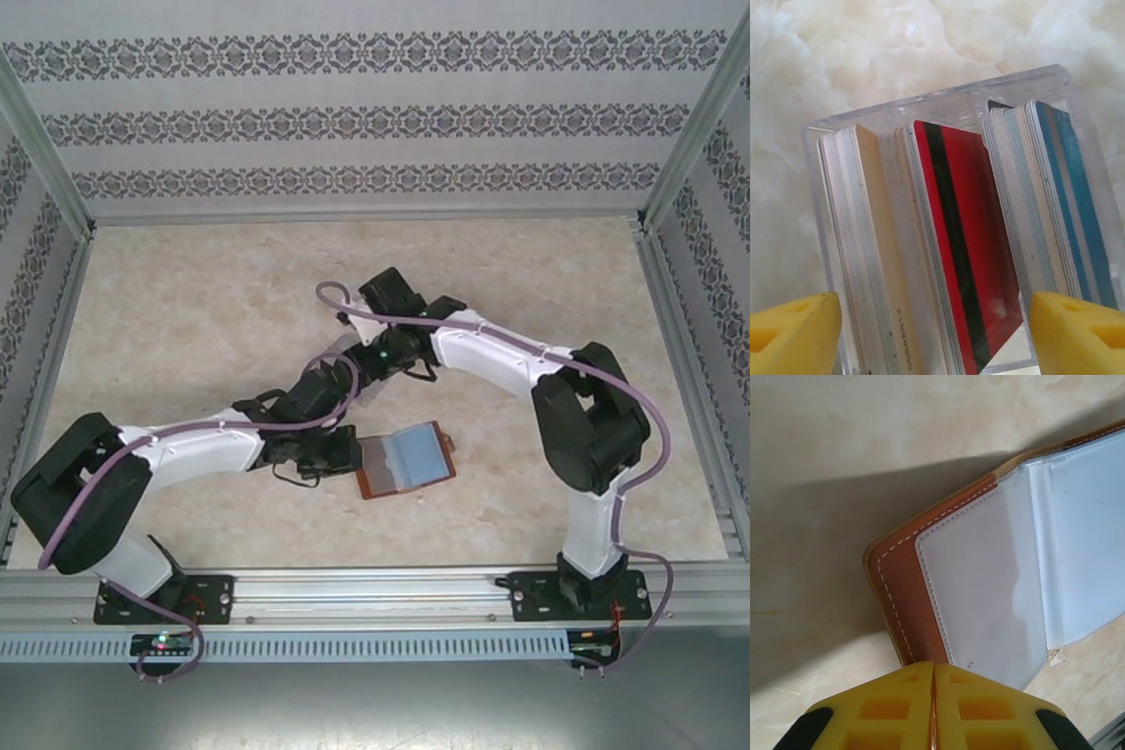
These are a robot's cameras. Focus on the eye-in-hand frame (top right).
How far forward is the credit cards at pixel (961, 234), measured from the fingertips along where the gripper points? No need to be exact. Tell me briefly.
About 0.02 m.
